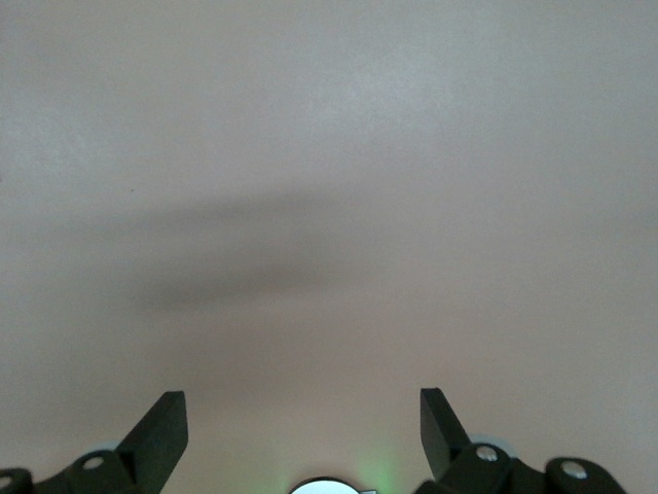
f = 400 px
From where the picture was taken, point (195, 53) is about 49.5 centimeters away.
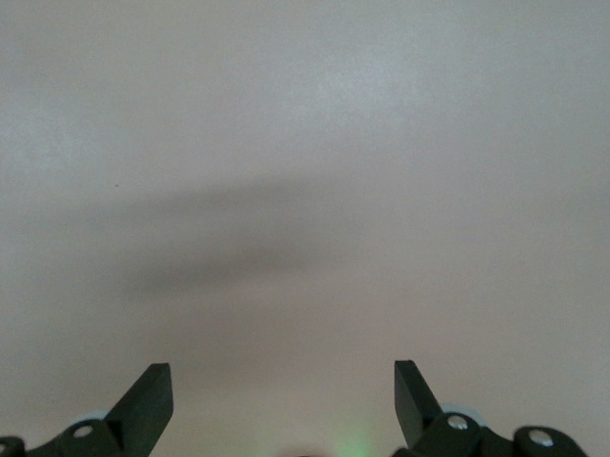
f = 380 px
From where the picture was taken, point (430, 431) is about 10.3 centimeters away.
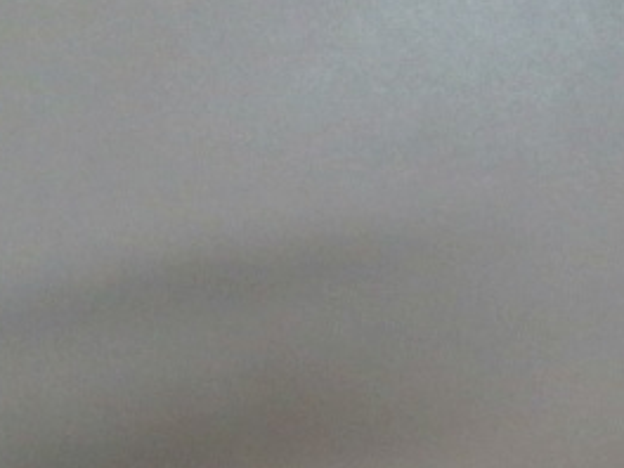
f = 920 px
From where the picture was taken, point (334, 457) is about 57.1 centimeters away.
